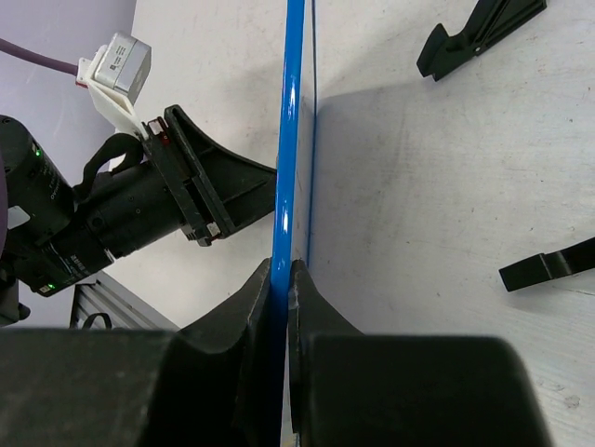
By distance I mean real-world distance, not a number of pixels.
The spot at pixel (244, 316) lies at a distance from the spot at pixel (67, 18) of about 816 millimetres.
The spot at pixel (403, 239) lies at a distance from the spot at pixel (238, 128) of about 245 millimetres.
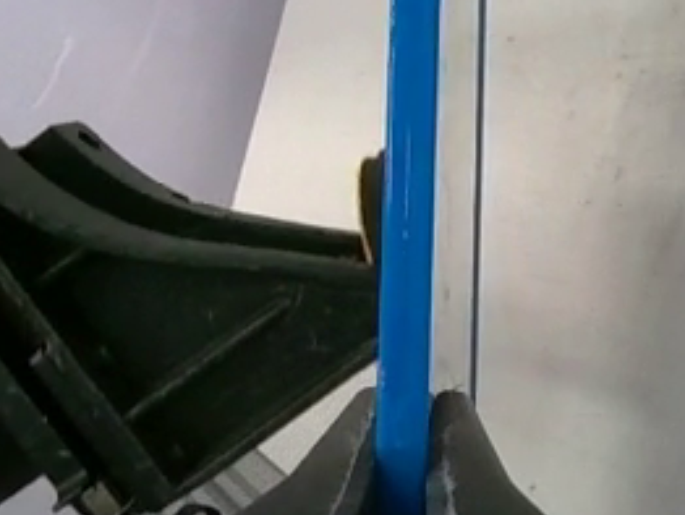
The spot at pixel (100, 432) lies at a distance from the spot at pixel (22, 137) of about 589 millimetres.
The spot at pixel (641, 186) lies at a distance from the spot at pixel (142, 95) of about 523 millimetres.
